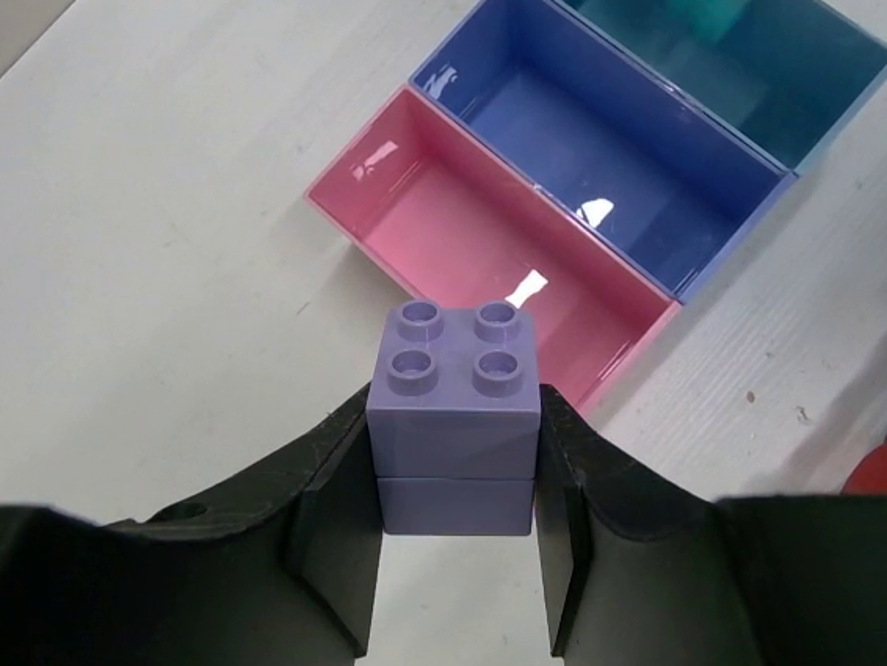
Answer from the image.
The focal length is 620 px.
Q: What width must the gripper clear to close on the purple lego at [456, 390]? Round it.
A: 3 centimetres
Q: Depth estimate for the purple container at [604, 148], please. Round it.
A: 34 centimetres
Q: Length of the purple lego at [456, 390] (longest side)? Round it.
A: 5 centimetres
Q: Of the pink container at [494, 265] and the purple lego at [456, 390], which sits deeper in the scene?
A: The pink container
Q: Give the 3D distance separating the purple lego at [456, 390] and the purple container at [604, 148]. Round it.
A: 27 centimetres
